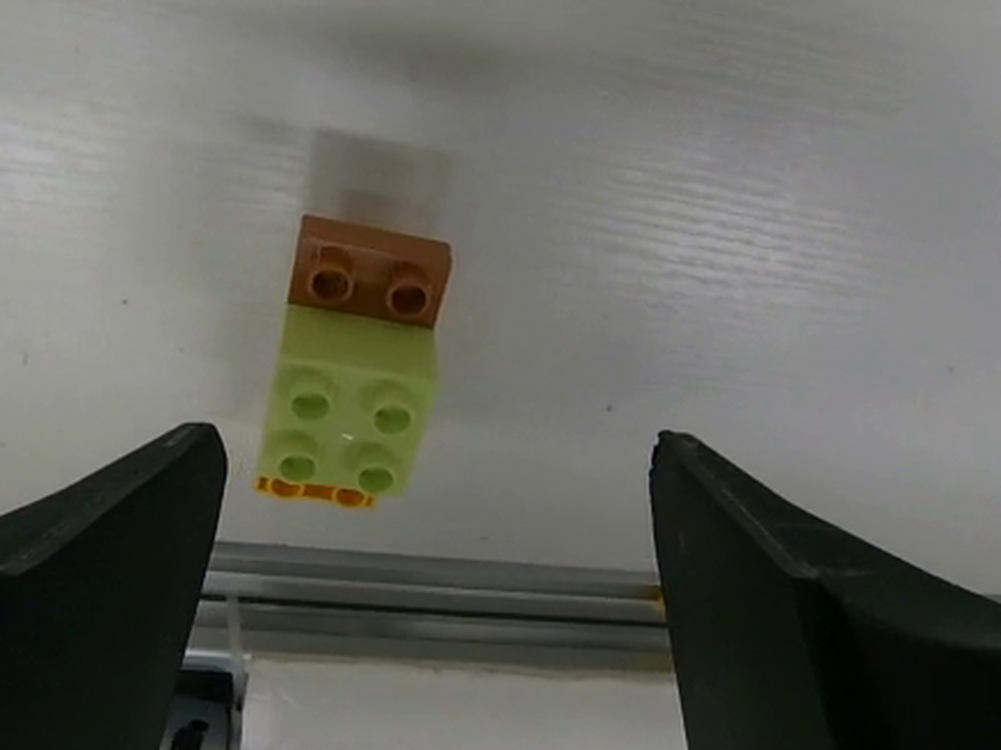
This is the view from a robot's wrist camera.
### Assess: is the light green lego at x=353, y=396 too wide for a finger spread of 0.02 meters?
(1) No
(2) Yes
(2) Yes

### Compared with 0.028 meters, is the orange lego at x=353, y=268 narrower?
(1) Yes
(2) No
(1) Yes

### Tell me whether the orange lego at x=353, y=268 needs to go down or up in the image to reach the light green lego at x=353, y=396.
(1) down
(2) up
(1) down

